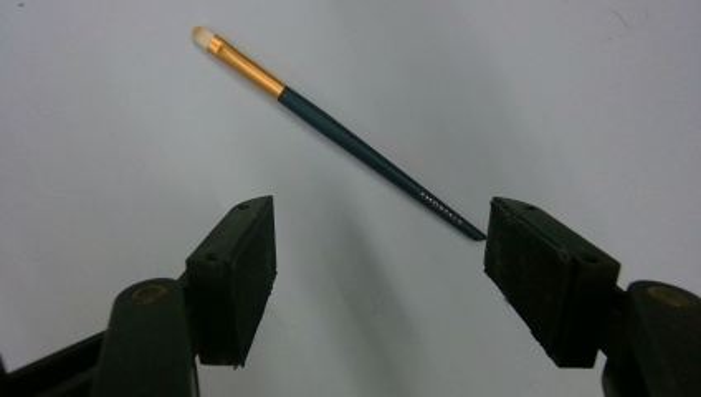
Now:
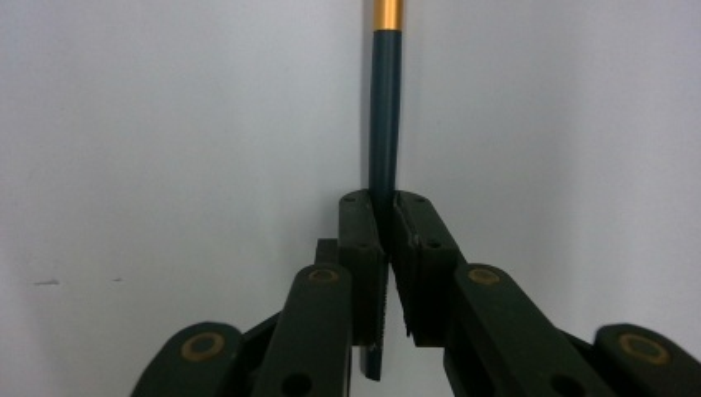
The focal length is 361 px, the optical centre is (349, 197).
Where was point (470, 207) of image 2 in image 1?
[416, 151]
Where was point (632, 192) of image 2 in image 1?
[522, 108]
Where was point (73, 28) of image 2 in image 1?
[143, 117]
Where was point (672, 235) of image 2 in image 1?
[564, 129]
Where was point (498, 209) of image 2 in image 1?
[435, 146]
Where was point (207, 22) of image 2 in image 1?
[217, 89]
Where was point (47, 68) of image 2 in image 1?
[132, 144]
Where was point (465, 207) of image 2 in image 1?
[412, 152]
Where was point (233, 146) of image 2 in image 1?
[251, 157]
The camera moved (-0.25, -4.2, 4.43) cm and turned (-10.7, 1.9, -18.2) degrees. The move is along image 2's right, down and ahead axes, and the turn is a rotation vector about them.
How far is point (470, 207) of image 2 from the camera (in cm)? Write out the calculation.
In image 1: (416, 151)
Lens distortion: small
With the camera's turn undone = (416, 151) rotated by (10.7, -1.9, 18.2) degrees = (428, 104)
Parallax in y = 104 − 207 = -103 px
Pixels from centre = 104 − 197 = -93 px
Depth = (focal length × move down − pixels from centre × move ahead) ÷ parallax = (361 × (-4.2) − (-93) × 4.43) ÷ (-103) = (-1516.2 − (-411.99)) ÷ (-103) = -1104.21 ÷ (-103) = 10.7 cm
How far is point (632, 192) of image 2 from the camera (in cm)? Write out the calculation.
In image 1: (522, 108)
Lens distortion: small
With the camera's turn undone = (522, 108) rotated by (10.7, -1.9, 18.2) degrees = (546, 96)
Parallax in y = 96 − 192 = -96 px
Pixels from centre = 96 − 197 = -101 px
Depth = (focal length × move down − pixels from centre × move ahead) ÷ parallax = (361 × (-4.2) − (-101) × 4.43) ÷ (-96) = (-1516.2 − (-447.43)) ÷ (-96) = -1068.77 ÷ (-96) = 11.1 cm
